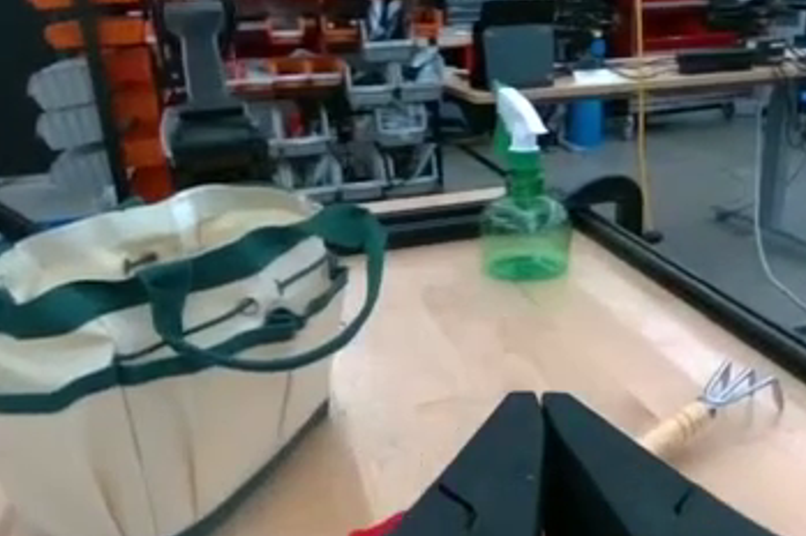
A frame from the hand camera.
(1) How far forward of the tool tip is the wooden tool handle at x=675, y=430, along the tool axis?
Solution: 27.4 centimeters.
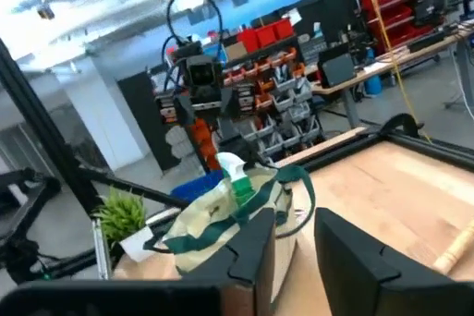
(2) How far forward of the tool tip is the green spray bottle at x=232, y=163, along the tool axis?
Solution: 34.1 centimeters.
